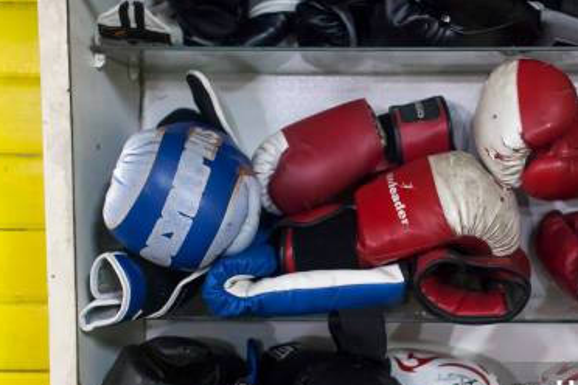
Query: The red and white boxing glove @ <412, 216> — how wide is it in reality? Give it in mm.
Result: 133 mm.
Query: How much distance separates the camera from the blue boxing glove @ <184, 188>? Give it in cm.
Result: 150.5 cm.
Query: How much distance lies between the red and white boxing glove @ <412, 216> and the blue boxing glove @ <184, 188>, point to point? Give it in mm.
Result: 331 mm.
